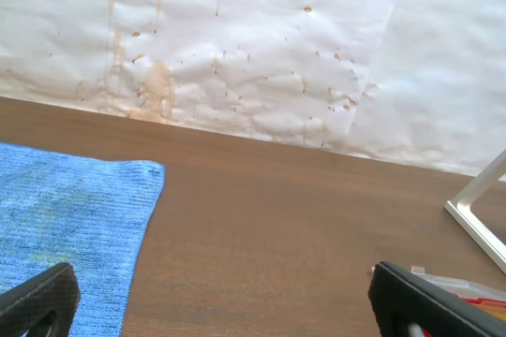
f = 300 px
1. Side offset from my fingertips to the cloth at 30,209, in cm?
Left by 22.1 centimetres
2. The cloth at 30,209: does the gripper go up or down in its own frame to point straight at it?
Down
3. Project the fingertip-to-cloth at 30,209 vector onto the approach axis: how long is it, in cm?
19.7 centimetres
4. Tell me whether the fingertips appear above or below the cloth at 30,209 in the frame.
Below
